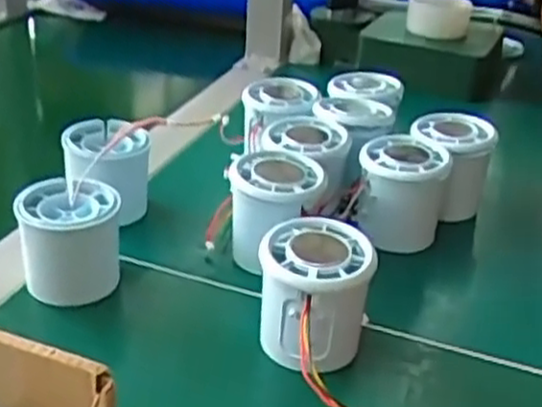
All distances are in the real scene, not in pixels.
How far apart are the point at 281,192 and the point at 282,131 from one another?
3.43 inches

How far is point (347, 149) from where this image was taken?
1.596 feet

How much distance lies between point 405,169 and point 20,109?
67.6 centimetres

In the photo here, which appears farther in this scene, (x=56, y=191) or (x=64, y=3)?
(x=64, y=3)

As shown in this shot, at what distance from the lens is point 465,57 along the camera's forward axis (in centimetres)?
71.5

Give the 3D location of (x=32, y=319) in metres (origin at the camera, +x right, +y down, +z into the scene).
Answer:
(-0.130, 0.063, 0.417)

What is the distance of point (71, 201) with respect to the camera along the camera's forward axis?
16.88 inches

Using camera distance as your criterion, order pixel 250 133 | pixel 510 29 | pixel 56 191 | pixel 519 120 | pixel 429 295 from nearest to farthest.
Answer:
pixel 56 191, pixel 429 295, pixel 250 133, pixel 519 120, pixel 510 29

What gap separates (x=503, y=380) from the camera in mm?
392

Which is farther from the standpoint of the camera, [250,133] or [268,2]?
[268,2]

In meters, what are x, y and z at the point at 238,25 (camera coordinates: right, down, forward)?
(-0.036, -0.194, 0.834)

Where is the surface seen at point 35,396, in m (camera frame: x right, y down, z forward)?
(-0.088, 0.072, 0.286)

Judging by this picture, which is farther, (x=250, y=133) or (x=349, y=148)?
(x=250, y=133)

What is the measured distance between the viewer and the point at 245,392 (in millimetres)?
379

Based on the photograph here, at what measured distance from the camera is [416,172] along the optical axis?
460 mm

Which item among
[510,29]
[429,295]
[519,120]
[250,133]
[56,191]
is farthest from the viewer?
[510,29]

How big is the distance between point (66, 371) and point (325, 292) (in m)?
0.130

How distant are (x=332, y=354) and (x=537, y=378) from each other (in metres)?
0.107

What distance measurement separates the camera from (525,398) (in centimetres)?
38.6

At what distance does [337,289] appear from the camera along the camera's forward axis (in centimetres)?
35.6

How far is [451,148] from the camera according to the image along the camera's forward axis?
0.498m

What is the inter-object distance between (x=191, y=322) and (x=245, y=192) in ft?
0.257

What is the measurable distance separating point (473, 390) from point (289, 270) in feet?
0.379
